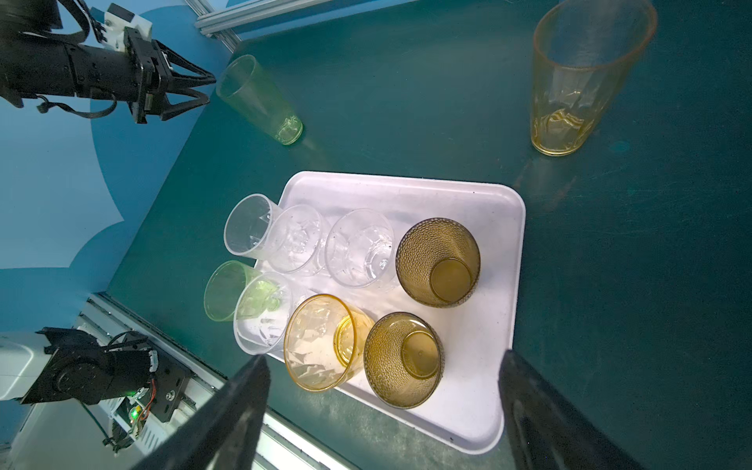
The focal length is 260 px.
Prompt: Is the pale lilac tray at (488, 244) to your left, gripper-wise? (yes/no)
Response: no

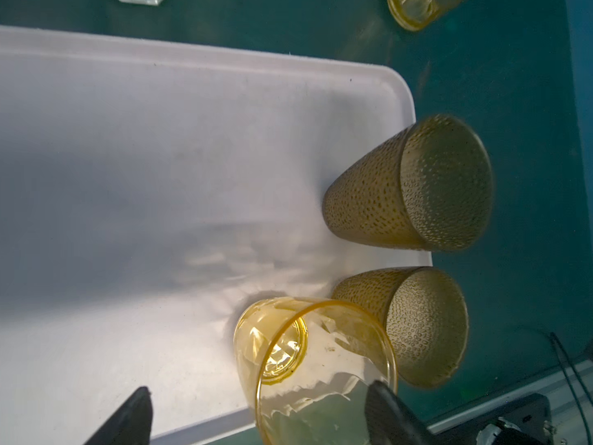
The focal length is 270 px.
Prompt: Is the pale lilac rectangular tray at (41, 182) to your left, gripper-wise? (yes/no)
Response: yes

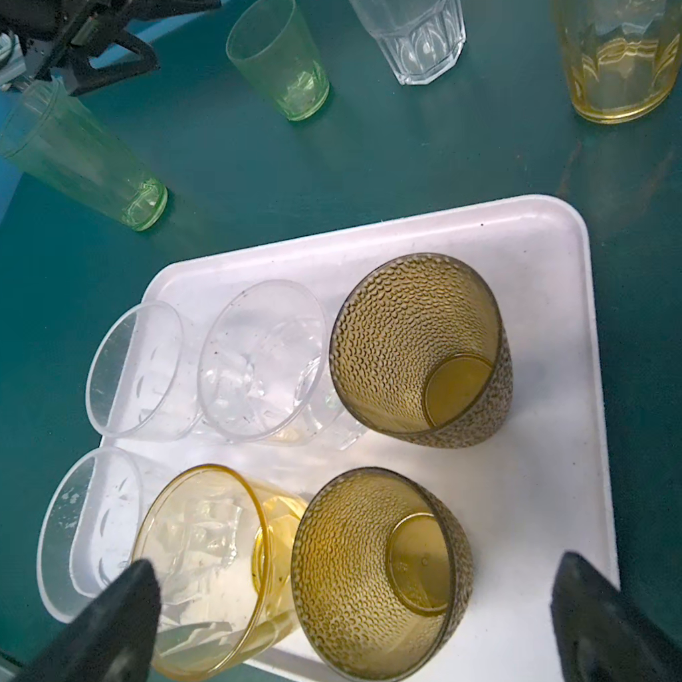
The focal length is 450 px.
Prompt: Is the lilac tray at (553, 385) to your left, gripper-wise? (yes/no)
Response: no

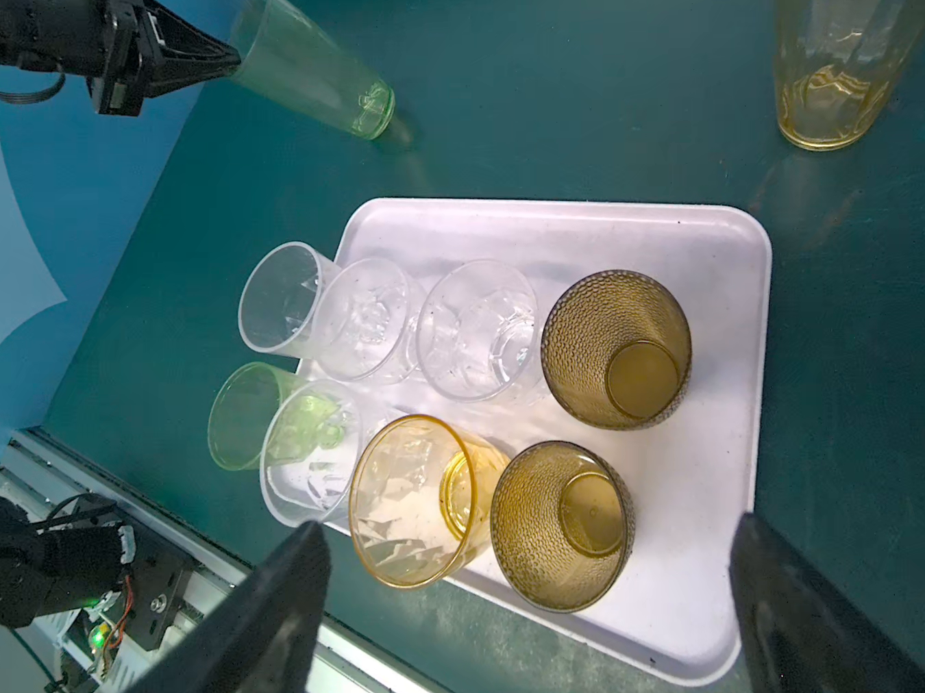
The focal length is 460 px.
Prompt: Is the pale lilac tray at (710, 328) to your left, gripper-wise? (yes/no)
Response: no

